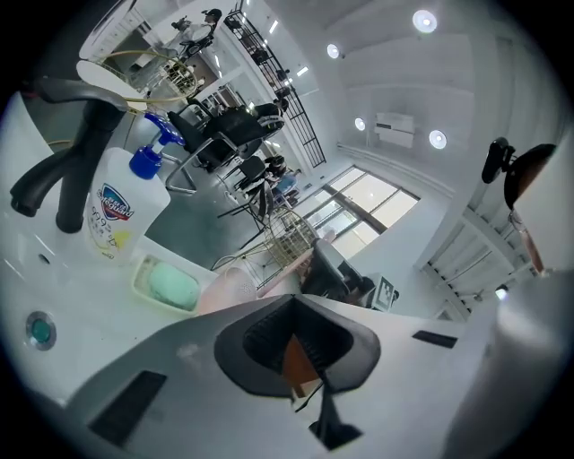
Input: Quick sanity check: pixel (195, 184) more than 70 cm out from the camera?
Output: Yep.
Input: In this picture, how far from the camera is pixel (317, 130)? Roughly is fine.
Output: Roughly 501 cm.
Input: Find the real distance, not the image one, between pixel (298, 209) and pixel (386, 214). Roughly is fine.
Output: About 332 cm apart.
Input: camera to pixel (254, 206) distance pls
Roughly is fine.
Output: It's roughly 145 cm from the lens.
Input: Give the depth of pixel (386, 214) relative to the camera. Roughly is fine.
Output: Estimated at 374 cm.
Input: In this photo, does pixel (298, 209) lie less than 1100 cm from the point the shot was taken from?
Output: Yep.
